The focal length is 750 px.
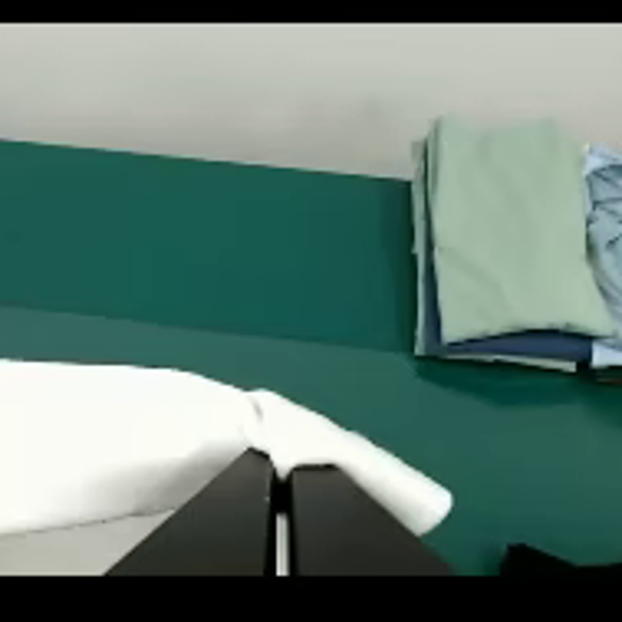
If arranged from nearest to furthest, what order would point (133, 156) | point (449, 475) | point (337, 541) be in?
point (337, 541) < point (449, 475) < point (133, 156)

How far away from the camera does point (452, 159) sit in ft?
3.222

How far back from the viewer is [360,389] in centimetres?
82.9

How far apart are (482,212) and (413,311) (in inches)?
5.67

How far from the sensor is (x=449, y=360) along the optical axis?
0.865 m

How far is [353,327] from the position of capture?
2.888ft

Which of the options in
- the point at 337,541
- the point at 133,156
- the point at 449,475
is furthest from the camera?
the point at 133,156

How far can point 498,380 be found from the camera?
85.0 centimetres

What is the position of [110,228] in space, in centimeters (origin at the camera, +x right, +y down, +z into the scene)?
(-26.1, -10.8, 96.7)

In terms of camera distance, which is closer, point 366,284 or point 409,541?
point 409,541

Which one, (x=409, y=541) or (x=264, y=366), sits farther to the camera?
(x=264, y=366)

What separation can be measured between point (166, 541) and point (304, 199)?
0.934 m

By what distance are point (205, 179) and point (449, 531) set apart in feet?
1.894

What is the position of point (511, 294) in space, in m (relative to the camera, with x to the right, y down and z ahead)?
(0.218, -0.017, 0.848)

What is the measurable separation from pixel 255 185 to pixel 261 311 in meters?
0.229

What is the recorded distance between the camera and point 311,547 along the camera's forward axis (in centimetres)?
11.6

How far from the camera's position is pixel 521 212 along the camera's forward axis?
92.2 cm

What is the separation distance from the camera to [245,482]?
13.6 centimetres

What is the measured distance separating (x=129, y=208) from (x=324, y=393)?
0.383m

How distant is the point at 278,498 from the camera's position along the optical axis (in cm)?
13.7

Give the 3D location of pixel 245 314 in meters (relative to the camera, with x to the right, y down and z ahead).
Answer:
(-0.077, 0.004, 0.884)

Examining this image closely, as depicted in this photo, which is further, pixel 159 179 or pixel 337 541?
pixel 159 179

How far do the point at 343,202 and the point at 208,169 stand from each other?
0.197 m
